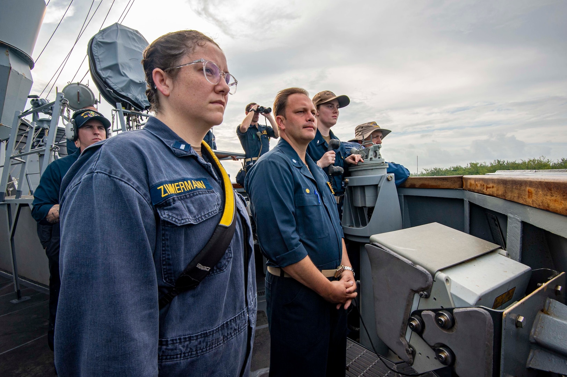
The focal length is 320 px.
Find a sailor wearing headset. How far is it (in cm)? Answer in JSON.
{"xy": [49, 195], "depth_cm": 180.0}
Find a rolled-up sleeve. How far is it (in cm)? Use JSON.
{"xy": [275, 212], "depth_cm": 120.2}
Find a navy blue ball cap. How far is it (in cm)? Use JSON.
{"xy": [88, 116], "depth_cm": 184.2}
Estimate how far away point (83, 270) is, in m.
0.665
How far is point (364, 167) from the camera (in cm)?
177.8
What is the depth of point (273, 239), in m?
1.198
